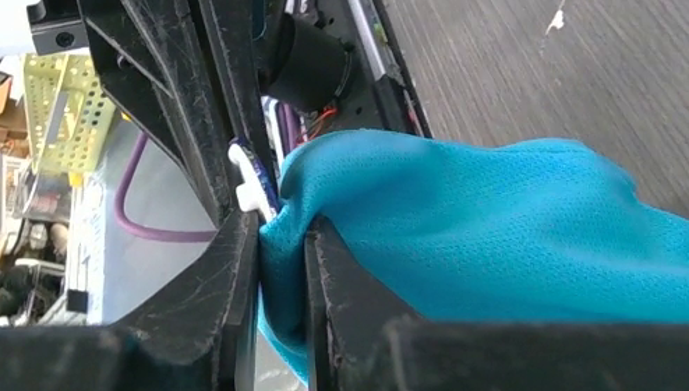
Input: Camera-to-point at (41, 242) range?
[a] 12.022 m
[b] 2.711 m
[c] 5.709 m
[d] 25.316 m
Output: b
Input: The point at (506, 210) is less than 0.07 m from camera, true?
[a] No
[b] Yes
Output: a
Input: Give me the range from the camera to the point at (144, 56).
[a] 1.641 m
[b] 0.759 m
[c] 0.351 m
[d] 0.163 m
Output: d
